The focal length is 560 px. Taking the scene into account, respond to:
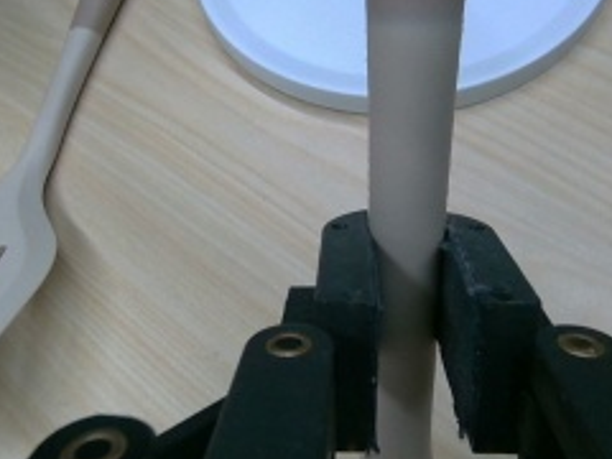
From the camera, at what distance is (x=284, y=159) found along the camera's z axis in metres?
0.241

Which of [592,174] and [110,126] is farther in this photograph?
[110,126]

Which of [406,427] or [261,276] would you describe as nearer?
[406,427]

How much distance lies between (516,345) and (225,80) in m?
0.221

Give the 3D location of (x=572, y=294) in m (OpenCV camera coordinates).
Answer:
(0.098, 0.024, 0.196)

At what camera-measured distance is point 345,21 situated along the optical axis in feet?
0.829

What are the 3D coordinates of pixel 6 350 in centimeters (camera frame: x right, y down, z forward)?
(-11.6, 4.7, 22.6)

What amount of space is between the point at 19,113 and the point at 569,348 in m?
0.278

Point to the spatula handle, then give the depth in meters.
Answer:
[409,110], 0.066 meters

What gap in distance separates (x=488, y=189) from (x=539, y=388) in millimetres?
162

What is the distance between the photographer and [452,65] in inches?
2.58

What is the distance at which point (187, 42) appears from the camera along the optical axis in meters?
0.277

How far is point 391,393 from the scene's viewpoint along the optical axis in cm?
9.5

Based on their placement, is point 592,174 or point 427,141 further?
point 592,174

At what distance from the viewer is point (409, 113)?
0.067 metres

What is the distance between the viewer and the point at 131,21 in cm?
28.9

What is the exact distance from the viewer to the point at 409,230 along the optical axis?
0.247 ft

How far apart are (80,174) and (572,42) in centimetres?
22.6
